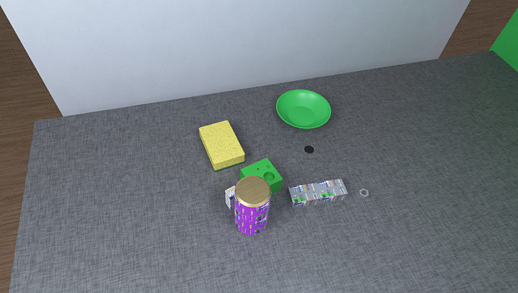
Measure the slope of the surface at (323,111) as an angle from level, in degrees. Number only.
40
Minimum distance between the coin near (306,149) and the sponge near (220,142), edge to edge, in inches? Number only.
5.9
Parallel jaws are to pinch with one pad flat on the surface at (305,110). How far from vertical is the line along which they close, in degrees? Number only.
1
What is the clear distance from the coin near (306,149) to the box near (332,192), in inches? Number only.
3.8
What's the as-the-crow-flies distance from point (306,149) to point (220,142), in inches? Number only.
8.3
